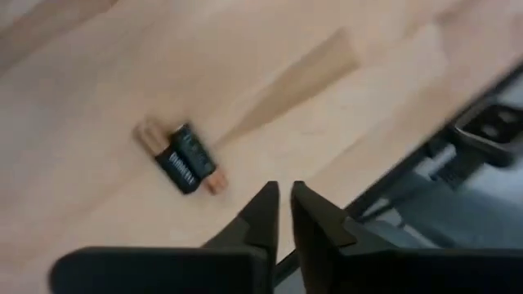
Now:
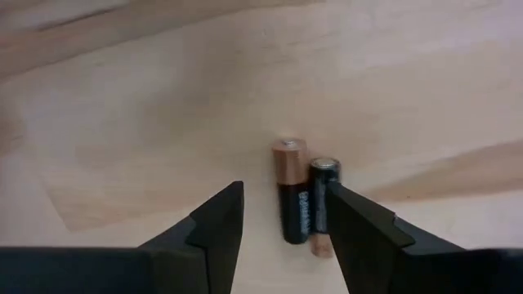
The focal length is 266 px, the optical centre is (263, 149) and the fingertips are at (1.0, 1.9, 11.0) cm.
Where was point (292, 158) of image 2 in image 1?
[148, 135]
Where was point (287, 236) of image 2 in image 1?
[181, 191]
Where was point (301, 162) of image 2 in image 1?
[157, 134]
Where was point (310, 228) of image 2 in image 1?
[195, 176]
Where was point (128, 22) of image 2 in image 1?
out of view
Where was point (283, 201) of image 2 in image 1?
[163, 167]
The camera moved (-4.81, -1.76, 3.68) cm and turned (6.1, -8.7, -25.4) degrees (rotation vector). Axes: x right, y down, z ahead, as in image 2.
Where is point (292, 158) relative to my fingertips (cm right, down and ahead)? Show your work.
In image 1: (148, 135)
Lens distortion: small
With the camera's turn undone = (148, 135) rotated by (-6.1, 8.7, 25.4) degrees = (203, 126)
Disparity in x = 203 - 292 = -89 px
Pixels from centre = 203 - 263 = -60 px
Depth = (focal length * move right - pixels from centre * move ahead) / disparity = (266 * (-4.81) - (-60) * 3.68) / (-89) = (-1279.46 - (-220.8)) / (-89) = -1058.66 / (-89) = 11.9 cm
Right of the camera = (x - centre x) * depth / focal length = (292 - 263) * 11.9 / 266 = 1.3 cm
Down from the camera = (y - centre y) * depth / focal length = (158 - 149) * 11.9 / 266 = 0.4 cm
From the fingertips = (right, down, depth) - fingertips = (1.3, 0.4, 11.9) - (1.0, 1.9, 11.0) = (0.3, -1.5, 0.9) cm
Between the fingers? maybe
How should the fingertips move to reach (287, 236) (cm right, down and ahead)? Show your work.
In image 1: (181, 191)
Lens distortion: small
With the camera's turn undone = (181, 191) rotated by (-6.1, 8.7, 25.4) degrees = (206, 187)
Disparity in x = 206 - 287 = -81 px
Pixels from centre = 206 - 263 = -57 px
Depth = (focal length * move right - pixels from centre * move ahead) / disparity = (266 * (-4.81) - (-57) * 3.68) / (-81) = (-1279.46 - (-209.76)) / (-81) = -1069.7 / (-81) = 13.2 cm
Right of the camera = (x - centre x) * depth / focal length = (287 - 263) * 13.2 / 266 = 1.2 cm
Down from the camera = (y - centre y) * depth / focal length = (236 - 149) * 13.2 / 266 = 4.3 cm
From the fingertips = (right, down, depth) - fingertips = (1.2, 4.3, 13.2) - (1.0, 1.9, 11.0) = (0.2, 2.4, 2.2) cm
Between the fingers? no
